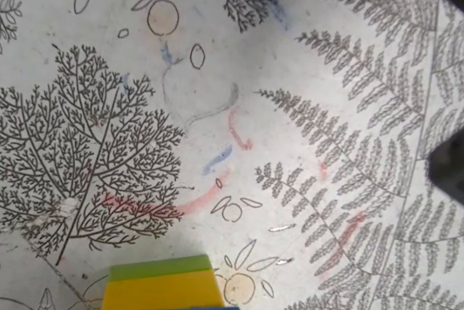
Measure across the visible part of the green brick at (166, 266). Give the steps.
True size ≈ 3.1 cm
Edge pixels: (109, 274), (210, 261)
Size in pixels = √((210 − 109)² + (274 − 261)²) = 102 px
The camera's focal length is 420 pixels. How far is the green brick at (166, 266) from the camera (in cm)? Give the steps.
Depth = focal length × true size / size in pixels = 420 × 3.1 / 102 = 12.8 cm
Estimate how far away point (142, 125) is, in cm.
12.2
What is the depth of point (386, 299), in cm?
13.9
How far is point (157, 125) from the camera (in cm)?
12.2
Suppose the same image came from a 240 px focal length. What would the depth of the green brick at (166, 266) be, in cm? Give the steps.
Depth = focal length × true size / size in pixels = 240 × 3.1 / 102 = 7.3 cm
